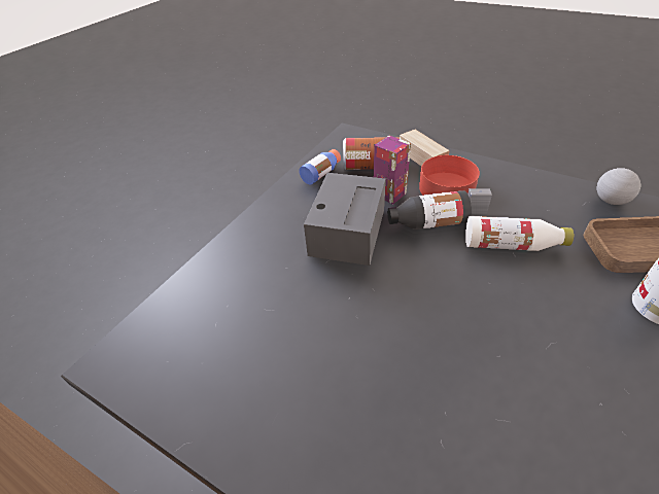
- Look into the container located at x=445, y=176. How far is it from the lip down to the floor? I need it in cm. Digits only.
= 4
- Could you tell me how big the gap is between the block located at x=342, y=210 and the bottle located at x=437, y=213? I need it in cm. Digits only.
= 1
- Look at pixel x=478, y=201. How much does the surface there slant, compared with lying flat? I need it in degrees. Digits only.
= 90
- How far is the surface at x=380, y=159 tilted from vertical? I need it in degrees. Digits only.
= 0
